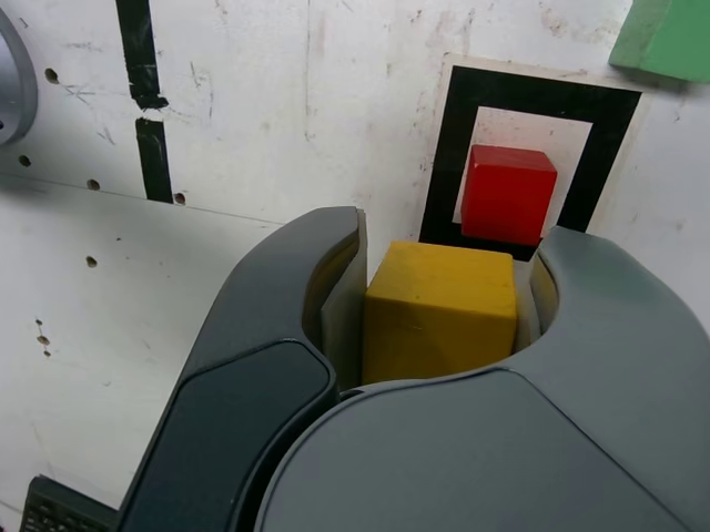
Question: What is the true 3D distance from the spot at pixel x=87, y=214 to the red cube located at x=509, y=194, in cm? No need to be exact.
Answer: 29 centimetres

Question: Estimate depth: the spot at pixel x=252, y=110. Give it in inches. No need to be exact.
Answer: 10 inches

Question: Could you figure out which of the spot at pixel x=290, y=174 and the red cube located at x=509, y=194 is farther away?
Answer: the spot at pixel x=290, y=174

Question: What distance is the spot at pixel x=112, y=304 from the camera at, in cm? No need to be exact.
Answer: 35 centimetres

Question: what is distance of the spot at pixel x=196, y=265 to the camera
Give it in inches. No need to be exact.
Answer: 13 inches

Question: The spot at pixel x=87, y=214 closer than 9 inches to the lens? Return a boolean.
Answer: false

